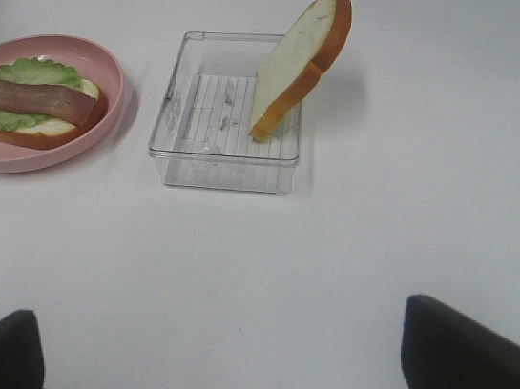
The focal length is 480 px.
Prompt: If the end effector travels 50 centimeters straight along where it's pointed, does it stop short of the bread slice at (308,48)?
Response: No.

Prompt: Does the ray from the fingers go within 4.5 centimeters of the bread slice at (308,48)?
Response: No.

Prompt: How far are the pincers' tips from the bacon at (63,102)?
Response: 40.5 centimeters.

